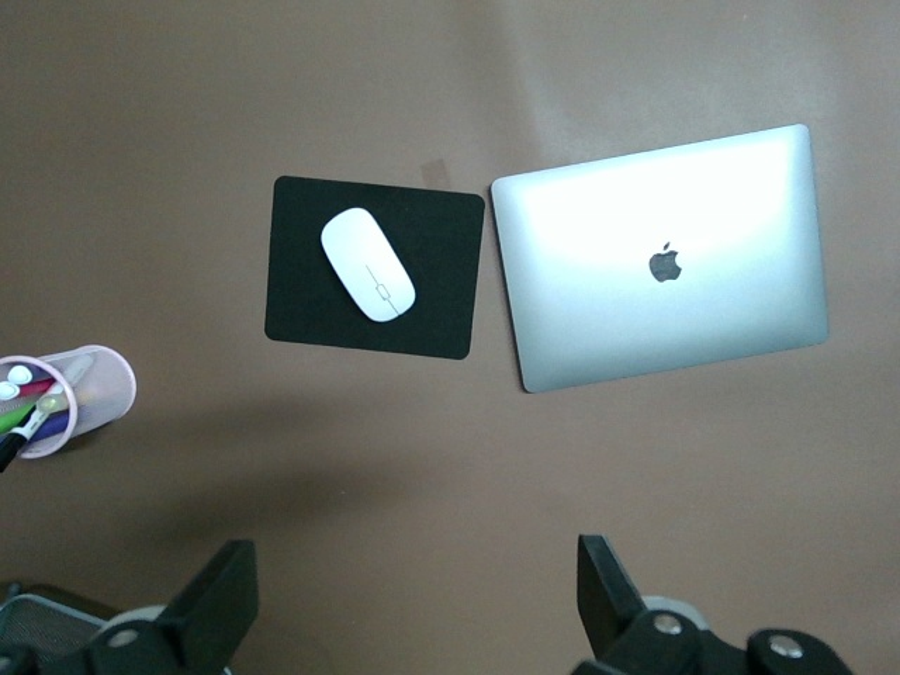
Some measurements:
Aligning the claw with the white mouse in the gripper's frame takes 7 centimeters to the left and 10 centimeters up.
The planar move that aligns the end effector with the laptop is 21 centimeters to the right and 11 centimeters up.
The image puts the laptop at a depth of 52 centimeters.
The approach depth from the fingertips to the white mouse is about 36 centimeters.
